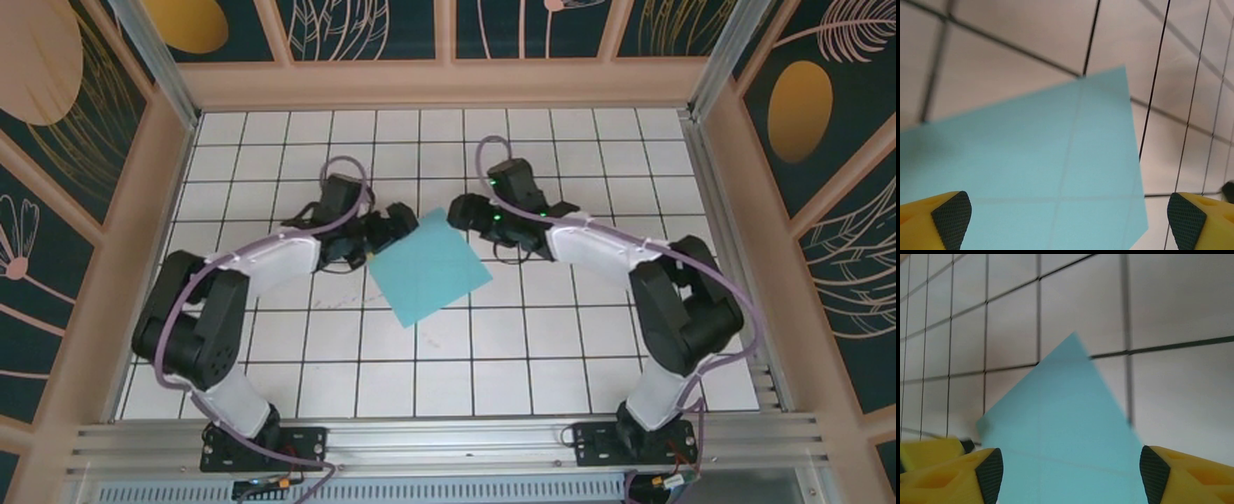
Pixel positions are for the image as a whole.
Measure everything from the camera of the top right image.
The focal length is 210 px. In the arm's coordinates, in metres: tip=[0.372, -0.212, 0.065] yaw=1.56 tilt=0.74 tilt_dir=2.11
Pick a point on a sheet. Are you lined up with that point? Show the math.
Sheet: at (1030, 166)
Going straight down, the gripper lands at: (1015, 169)
Offset right in the image ≈ 0.012 m
Offset up in the image ≈ 0.000 m
Image right, in the arm's axes = (cos(yaw), sin(yaw)) = (cos(1.56), sin(1.56)) = (0.011, 1.000)
Image up, in the arm's axes = (-sin(yaw), cos(yaw)) = (-1.000, 0.011)
Move = offset right × image right + offset up × image up = 0.012 × (0.011, 1.000) + 0.000 × (-1.000, 0.011) = (0.000, 0.012) m
Goal = tip + move = (0.372, -0.212) + (0.000, 0.012) = (0.372, -0.200) m
Length of the move = √(0.000² + 0.012²) = 0.012 m
Lined up (within 0.02 m)? 0.012 < 0.02, so yes
